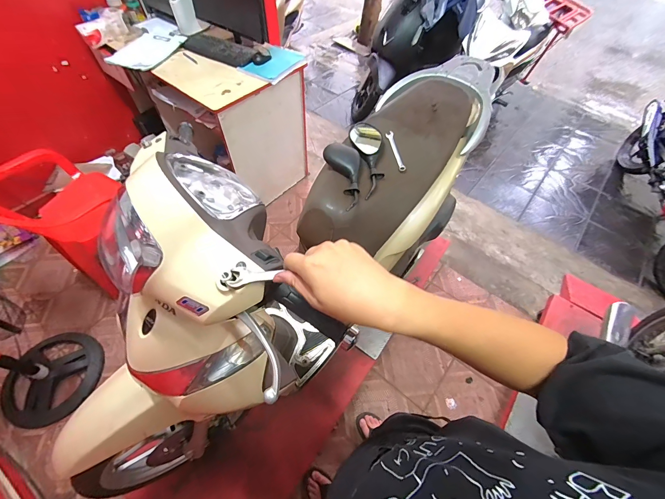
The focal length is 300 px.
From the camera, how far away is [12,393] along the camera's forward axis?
125.6 centimetres

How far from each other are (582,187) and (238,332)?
2744 mm

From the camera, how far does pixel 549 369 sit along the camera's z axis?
1.063 feet

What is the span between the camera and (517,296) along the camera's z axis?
5.352 ft

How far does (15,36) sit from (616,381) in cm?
230.2

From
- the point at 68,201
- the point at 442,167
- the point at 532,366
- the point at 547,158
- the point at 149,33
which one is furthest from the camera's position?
the point at 547,158

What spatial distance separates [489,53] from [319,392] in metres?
2.321

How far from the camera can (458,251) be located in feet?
5.506

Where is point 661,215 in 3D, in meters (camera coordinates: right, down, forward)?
(2.164, -0.221, 1.975)

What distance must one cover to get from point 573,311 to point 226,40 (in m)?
2.133

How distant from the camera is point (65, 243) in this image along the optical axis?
3.957ft

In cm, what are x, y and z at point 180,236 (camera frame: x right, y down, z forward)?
(-20.7, -1.8, 41.0)

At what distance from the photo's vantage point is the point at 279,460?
3.753ft

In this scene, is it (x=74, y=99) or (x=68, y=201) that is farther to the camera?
(x=74, y=99)

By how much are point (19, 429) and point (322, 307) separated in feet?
5.475

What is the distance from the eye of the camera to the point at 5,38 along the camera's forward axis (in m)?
1.350

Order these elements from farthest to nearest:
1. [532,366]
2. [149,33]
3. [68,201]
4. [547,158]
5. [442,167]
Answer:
[547,158] > [149,33] > [68,201] > [442,167] > [532,366]

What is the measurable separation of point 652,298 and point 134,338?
2.463 m

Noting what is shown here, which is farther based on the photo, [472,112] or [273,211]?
[273,211]

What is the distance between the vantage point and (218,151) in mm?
2050

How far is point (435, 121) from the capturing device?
92.4 cm

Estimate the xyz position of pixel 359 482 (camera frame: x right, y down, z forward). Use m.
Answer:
(0.036, 0.305, 0.392)

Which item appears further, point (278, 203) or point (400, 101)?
point (278, 203)
